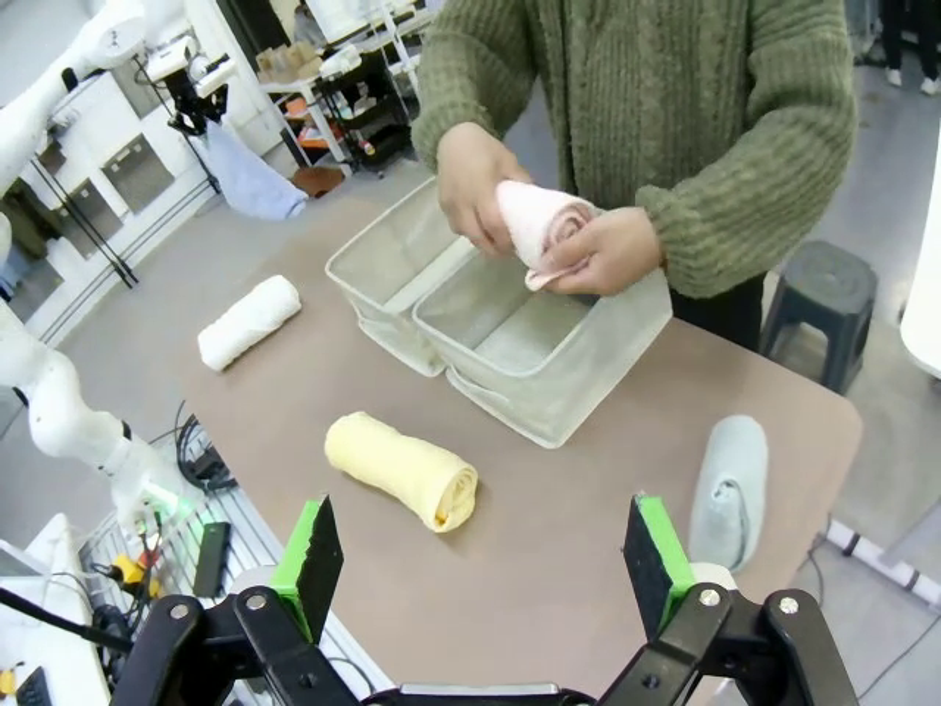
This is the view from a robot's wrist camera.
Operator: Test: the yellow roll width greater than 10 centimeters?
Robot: No.
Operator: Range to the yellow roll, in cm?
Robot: 57.8 centimeters.
